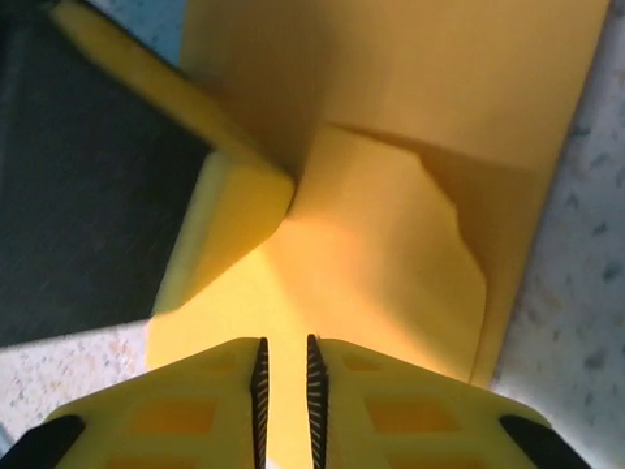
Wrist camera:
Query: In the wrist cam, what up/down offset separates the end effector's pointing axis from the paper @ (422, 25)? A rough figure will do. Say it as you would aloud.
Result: up by five centimetres
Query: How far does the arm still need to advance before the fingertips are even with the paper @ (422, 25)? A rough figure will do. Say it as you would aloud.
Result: three centimetres
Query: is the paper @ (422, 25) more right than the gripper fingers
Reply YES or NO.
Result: YES
